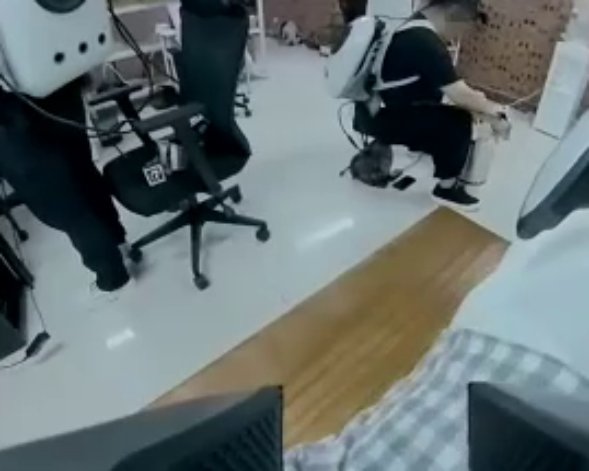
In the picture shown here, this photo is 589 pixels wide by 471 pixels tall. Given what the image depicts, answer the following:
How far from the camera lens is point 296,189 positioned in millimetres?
1791

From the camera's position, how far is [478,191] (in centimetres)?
164.2

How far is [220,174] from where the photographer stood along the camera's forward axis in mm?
1253

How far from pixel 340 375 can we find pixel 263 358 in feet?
0.273

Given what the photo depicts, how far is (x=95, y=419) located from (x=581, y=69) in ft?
11.439

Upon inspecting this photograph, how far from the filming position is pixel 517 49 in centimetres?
239.5

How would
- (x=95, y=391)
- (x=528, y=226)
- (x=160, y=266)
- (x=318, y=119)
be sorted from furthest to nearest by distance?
(x=318, y=119) > (x=160, y=266) > (x=95, y=391) > (x=528, y=226)

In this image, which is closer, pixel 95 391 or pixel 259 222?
pixel 95 391

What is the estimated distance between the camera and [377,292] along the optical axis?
0.396 metres

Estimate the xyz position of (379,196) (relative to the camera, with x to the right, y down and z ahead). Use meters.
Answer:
(0.444, -0.210, 1.694)

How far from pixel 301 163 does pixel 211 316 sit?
43.45 inches

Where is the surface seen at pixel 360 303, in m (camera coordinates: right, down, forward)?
(0.077, 0.082, 0.387)

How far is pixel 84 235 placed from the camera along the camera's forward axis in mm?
1187

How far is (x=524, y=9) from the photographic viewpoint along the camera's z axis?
2.185 m

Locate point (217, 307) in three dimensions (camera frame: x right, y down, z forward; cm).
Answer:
(-29.2, 27.0, 126.4)

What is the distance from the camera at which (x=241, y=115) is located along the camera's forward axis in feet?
8.587

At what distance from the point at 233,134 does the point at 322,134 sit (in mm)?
1139

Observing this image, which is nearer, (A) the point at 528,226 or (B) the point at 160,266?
(A) the point at 528,226

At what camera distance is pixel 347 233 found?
150.0 centimetres

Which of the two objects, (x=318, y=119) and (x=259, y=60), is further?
(x=259, y=60)

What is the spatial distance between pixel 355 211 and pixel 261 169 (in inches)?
26.14

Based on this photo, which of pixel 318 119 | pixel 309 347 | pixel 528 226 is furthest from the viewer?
pixel 318 119

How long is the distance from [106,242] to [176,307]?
366 mm
